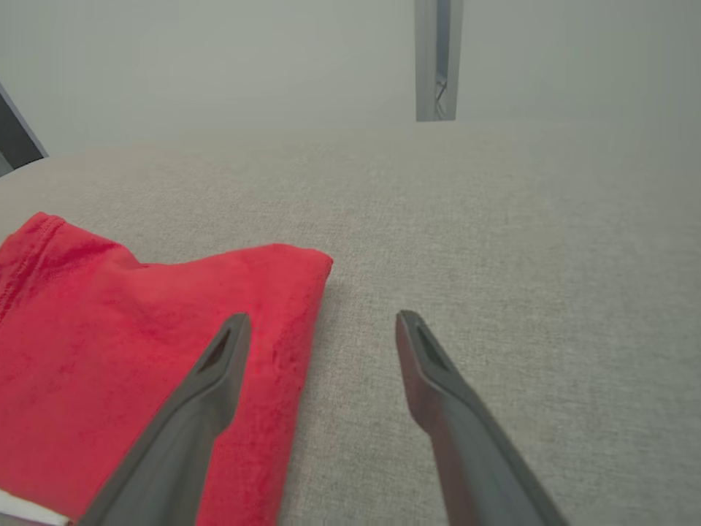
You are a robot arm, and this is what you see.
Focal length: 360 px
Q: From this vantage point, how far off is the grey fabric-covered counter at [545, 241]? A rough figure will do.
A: Roughly 0.20 m from the viewpoint.
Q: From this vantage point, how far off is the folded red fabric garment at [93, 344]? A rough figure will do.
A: Roughly 0.16 m from the viewpoint.
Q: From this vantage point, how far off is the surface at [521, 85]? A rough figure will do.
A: Roughly 0.62 m from the viewpoint.
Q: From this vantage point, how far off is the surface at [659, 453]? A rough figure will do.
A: Roughly 0.13 m from the viewpoint.
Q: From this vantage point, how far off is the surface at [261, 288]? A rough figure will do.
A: Roughly 0.17 m from the viewpoint.
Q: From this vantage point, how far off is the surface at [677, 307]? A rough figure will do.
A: Roughly 0.17 m from the viewpoint.
